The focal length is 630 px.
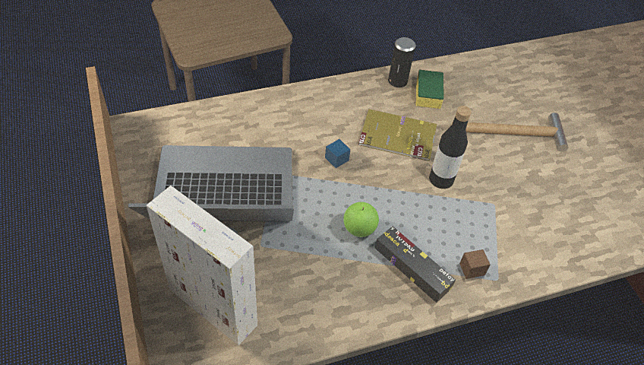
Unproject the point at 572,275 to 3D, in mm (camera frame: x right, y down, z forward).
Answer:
(542, 201, 1355)

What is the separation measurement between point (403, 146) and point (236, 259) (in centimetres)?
67.9

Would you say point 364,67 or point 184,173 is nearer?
point 184,173

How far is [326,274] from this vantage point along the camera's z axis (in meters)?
1.32

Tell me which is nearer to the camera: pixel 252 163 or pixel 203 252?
pixel 203 252

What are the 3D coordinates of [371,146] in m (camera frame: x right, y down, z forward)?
(0.123, -0.089, 1.545)

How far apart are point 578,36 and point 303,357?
129.4 cm

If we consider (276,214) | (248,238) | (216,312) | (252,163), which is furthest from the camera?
(252,163)

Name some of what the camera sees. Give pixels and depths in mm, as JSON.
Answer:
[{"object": "bottle", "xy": [450, 150], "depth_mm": 1377}, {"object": "sponge", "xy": [430, 89], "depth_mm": 1633}, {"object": "box", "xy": [206, 264], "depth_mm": 1039}, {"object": "book", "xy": [398, 134], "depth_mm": 1567}]

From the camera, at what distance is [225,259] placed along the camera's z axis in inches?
39.05

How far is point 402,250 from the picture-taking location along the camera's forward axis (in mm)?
1323

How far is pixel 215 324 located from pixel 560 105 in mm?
1076

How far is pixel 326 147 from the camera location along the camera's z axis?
1.49 meters

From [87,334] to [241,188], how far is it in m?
0.98

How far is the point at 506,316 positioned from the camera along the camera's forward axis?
217.9cm

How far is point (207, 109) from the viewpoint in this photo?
1.60 m

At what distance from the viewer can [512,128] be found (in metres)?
1.58

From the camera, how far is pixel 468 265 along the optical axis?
130.6cm
